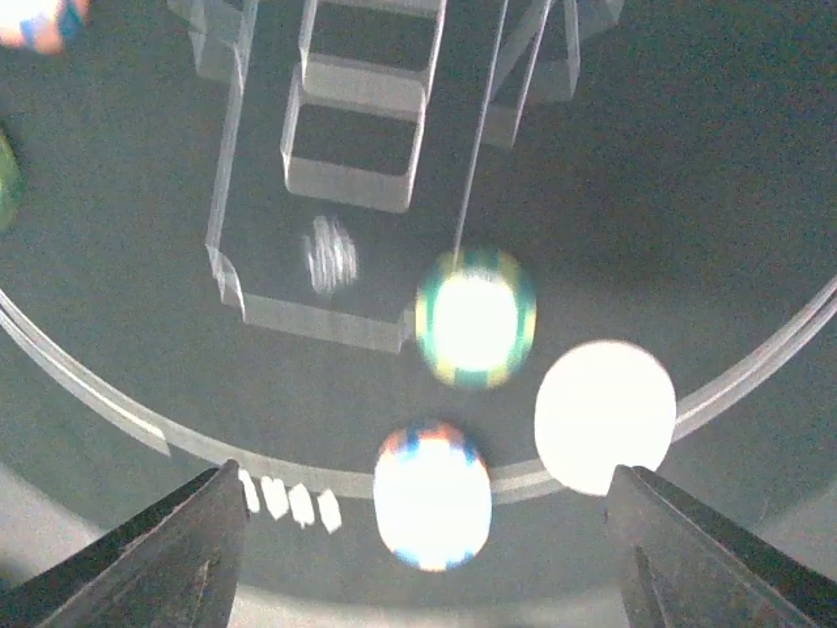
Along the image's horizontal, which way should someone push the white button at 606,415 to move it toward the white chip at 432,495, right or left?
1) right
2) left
2) left
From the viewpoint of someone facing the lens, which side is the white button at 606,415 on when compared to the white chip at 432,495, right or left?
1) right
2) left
2) left
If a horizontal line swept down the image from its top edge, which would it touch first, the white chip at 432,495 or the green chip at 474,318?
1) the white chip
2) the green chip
2) the green chip
